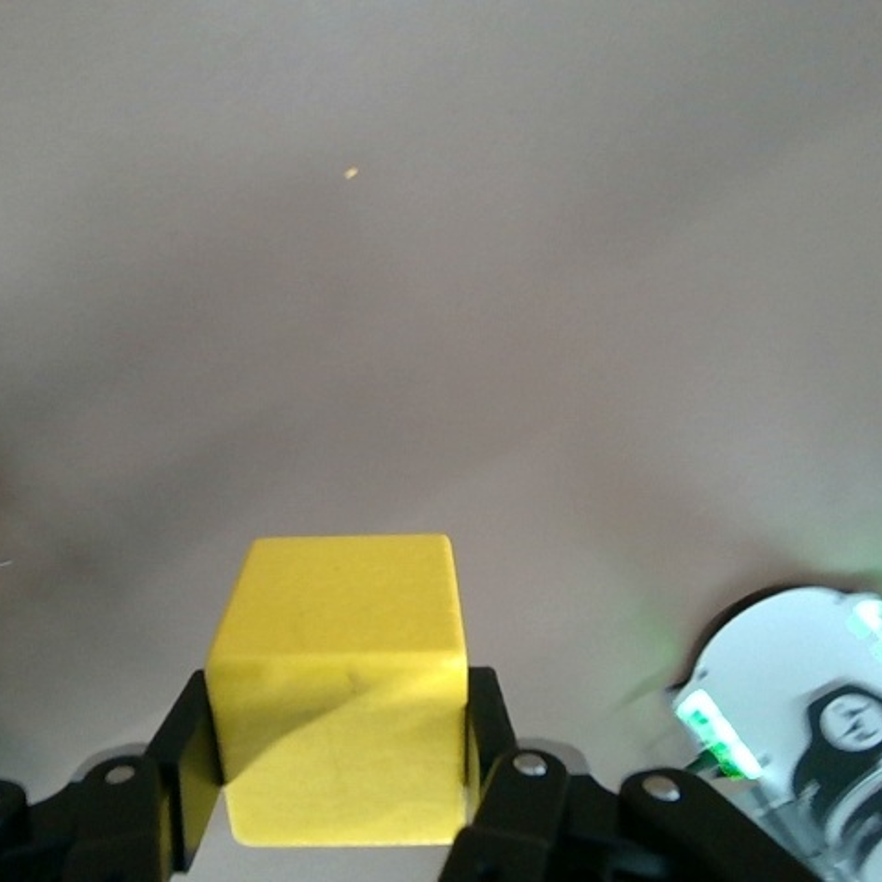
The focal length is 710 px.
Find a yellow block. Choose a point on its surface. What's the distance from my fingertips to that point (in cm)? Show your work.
Where the fingertips would meet: pixel (343, 702), depth ~ 16.4 cm
Yellow block: pixel (339, 653), depth ~ 13.1 cm
Forward = object depth - fingertip depth = 13.1 - 16.4 = -3.3 cm
Right of the fingertips ~ 0.1 cm
Down from the fingertips ~ -2.1 cm
Total distance = sqrt(forward**2 + right**2 + down**2) = sqrt((-3.3)**2 + 0.1**2 + (-2.1)**2) = 3.9 cm
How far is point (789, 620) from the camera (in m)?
0.558
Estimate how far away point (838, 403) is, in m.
0.483
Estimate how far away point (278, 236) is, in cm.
36.6
